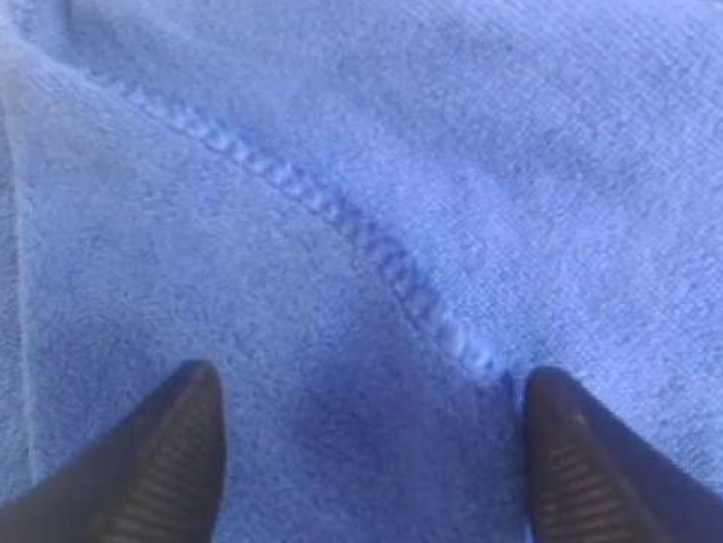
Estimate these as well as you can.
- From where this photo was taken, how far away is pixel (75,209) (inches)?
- 5.5 in.
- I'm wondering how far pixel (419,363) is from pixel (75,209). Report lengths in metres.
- 0.071 m.
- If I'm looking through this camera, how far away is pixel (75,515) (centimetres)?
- 7.6 cm.
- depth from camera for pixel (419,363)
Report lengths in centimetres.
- 12.3 cm.
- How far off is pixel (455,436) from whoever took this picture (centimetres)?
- 12.3 cm.
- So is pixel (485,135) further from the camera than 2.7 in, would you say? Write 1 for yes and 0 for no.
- 1
